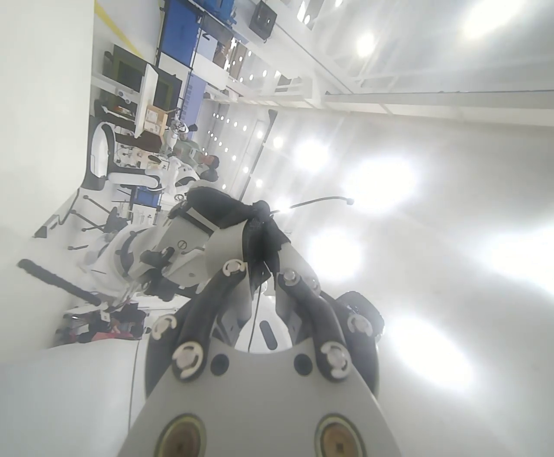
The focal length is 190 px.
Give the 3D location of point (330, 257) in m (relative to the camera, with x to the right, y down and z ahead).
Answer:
(1.414, 0.666, 4.230)

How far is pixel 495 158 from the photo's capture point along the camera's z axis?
9.291 feet

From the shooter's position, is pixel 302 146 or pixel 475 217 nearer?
pixel 475 217

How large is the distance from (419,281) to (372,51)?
16.452ft

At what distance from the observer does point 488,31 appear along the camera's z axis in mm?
3015

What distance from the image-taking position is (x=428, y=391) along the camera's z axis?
2.764 meters

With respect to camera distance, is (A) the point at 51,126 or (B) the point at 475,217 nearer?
(A) the point at 51,126

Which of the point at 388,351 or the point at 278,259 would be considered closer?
the point at 278,259

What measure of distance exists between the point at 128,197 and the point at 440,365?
6.195m

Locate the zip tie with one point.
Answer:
(321, 200)

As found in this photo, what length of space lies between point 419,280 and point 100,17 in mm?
5300

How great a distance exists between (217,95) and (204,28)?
79.52 inches

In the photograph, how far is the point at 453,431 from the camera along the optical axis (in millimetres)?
2513

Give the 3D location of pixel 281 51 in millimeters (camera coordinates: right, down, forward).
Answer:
(376, -4383, 4819)

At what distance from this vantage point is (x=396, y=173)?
3677 millimetres

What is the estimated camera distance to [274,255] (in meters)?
0.111

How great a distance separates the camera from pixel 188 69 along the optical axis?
4991 mm

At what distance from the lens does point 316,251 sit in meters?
4.475
